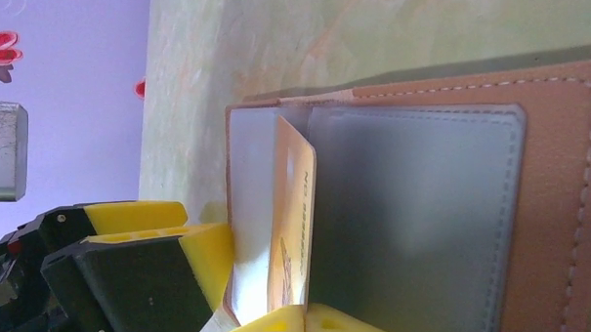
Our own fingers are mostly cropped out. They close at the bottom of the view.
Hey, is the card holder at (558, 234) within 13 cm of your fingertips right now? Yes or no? yes
